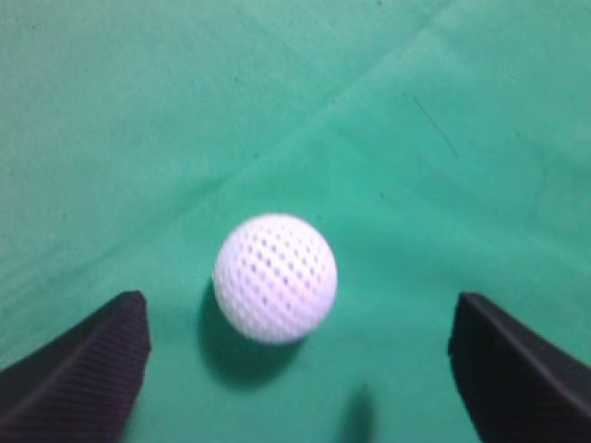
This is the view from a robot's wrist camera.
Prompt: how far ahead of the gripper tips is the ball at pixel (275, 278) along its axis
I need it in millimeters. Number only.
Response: 12

